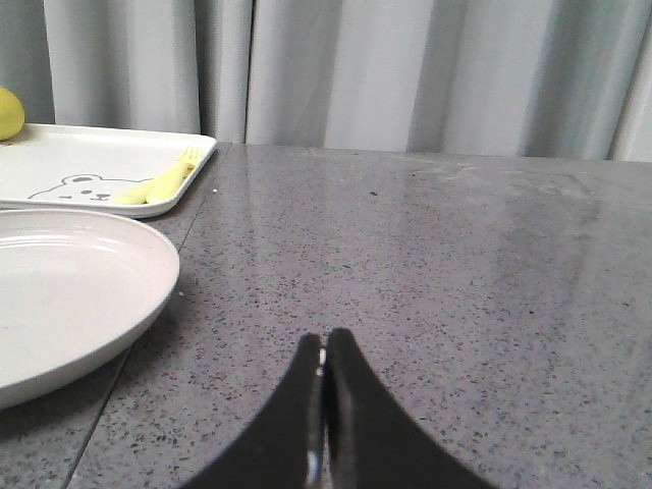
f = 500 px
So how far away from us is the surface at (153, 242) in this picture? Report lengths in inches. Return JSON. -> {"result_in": 13.0}
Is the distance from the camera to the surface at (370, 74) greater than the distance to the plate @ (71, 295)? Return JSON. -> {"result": true}
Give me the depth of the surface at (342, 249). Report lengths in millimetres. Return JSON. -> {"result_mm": 396}
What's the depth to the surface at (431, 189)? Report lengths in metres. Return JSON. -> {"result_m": 0.553}
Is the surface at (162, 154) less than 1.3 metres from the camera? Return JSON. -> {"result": true}
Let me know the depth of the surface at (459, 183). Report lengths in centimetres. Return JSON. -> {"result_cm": 58.0}
